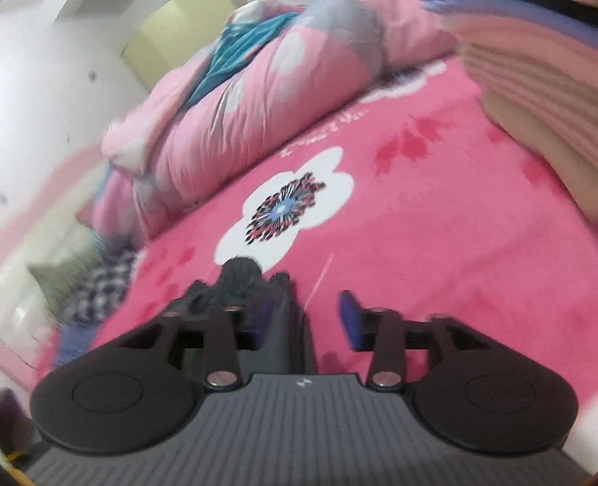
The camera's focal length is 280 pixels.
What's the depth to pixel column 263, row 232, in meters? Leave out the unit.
0.403

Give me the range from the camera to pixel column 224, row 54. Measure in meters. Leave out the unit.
0.629

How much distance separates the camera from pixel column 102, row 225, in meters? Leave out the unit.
0.718

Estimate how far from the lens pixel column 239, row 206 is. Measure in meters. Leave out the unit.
0.522

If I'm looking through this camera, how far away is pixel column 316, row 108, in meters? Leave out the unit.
0.569

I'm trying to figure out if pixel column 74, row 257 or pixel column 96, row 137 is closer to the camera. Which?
pixel column 74, row 257

